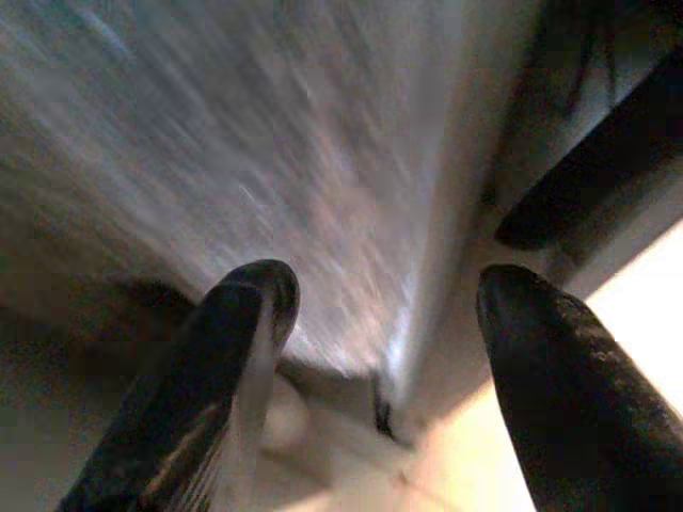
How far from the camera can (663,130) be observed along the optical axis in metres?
0.099

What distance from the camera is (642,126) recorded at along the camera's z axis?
101 mm

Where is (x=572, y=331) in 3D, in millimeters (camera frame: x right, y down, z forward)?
(36, 13, 67)

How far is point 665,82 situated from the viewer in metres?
0.093

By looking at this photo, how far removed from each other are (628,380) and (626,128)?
6.9cm

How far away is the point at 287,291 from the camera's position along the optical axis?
0.333 ft

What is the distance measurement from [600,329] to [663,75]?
61 millimetres

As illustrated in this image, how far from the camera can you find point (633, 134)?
0.102 meters

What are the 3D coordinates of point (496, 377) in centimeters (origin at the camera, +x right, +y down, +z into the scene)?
(3.0, 2.4, 8.3)

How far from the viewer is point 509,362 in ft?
0.251

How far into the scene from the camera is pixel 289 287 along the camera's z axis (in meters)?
0.103

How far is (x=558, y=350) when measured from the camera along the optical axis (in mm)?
65

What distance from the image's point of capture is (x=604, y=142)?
0.104 metres

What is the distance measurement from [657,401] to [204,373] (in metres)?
0.062

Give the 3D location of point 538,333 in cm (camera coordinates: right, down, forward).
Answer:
(3.2, 1.4, 7.1)
